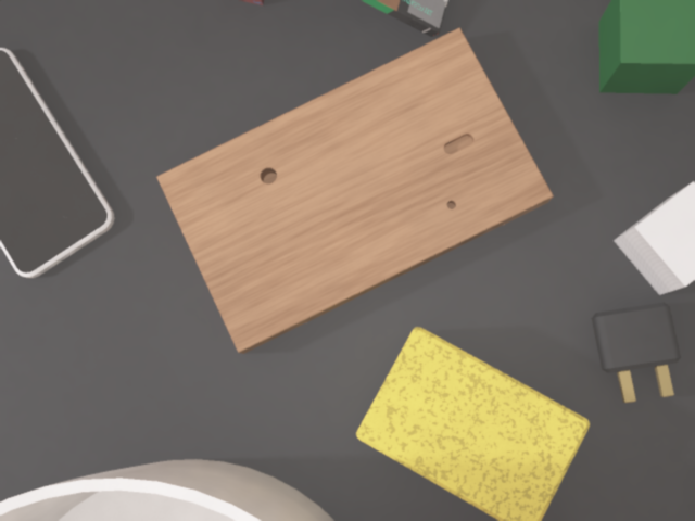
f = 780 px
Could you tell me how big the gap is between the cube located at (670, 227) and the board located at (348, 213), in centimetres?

5 cm

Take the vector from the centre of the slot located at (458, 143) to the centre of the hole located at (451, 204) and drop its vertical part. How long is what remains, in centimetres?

4 cm

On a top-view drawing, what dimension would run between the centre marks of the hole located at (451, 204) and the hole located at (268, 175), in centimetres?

11 cm

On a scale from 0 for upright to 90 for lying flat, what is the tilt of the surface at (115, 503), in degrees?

90°

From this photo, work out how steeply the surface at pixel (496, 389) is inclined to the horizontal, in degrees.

0°

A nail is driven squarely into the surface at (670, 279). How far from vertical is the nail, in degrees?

90°

